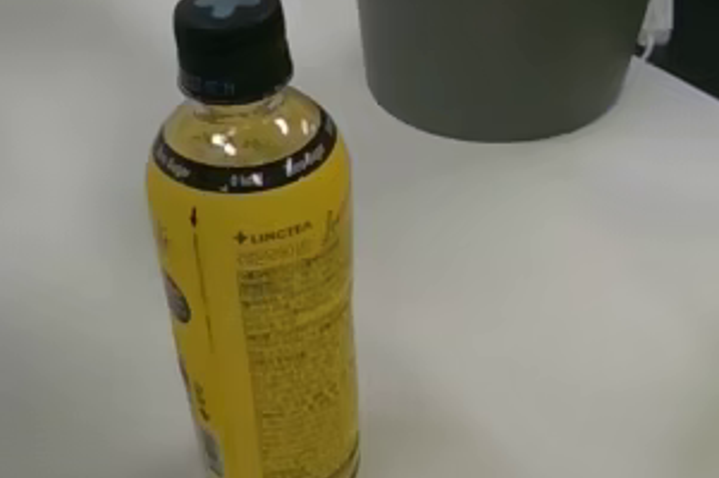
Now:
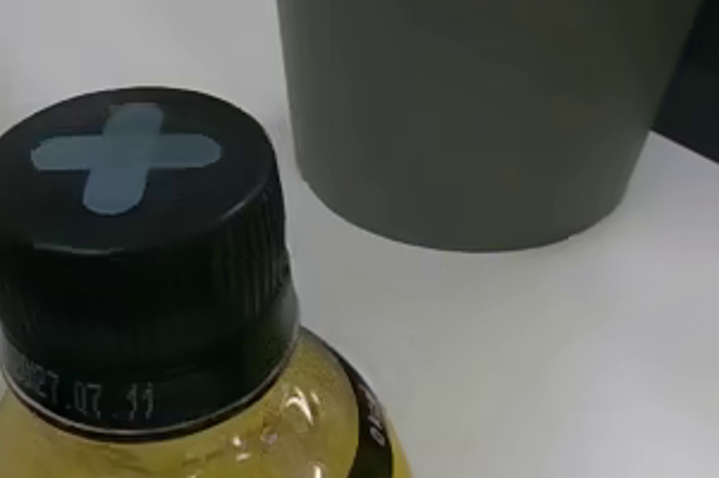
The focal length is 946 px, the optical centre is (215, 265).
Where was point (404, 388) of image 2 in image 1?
[426, 227]
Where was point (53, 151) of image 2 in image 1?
[202, 1]
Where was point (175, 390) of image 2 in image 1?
[240, 80]
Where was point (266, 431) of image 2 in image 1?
[277, 111]
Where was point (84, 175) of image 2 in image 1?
[212, 7]
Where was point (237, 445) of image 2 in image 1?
[266, 116]
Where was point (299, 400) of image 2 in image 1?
[292, 104]
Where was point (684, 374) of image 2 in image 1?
[627, 223]
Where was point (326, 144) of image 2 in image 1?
[385, 65]
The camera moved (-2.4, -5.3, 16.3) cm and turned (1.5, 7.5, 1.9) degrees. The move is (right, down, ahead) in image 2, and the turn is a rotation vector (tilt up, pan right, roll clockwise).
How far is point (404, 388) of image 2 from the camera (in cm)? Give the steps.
Same point in image 1: (426, 227)
Lens distortion: small
Corrected for the turn = (426, 227) rotated by (-1.5, -7.5, -1.9) degrees = (298, 248)
Parallax in y = 248 - 388 = -140 px
Pixels from centre = 248 - 265 = -17 px
Depth = (focal length · move down - pixels from centre · move ahead) / parallax = (946 · (-5.3) - (-17) · 16.3) / (-140) = (-5013.8 - (-277.1)) / (-140) = -4736.7 / (-140) = 33.8 cm
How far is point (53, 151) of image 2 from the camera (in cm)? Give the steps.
Same point in image 1: (202, 1)
Lens distortion: small
Corrected for the turn = (202, 1) rotated by (-1.5, -7.5, -1.9) degrees = (69, 27)
Parallax in y = 27 - 151 = -124 px
Pixels from centre = 27 - 265 = -238 px
Depth = (focal length · move down - pixels from centre · move ahead) / parallax = (946 · (-5.3) - (-238) · 16.3) / (-124) = (-5013.8 - (-3879.4)) / (-124) = -1134.4 / (-124) = 9.1 cm
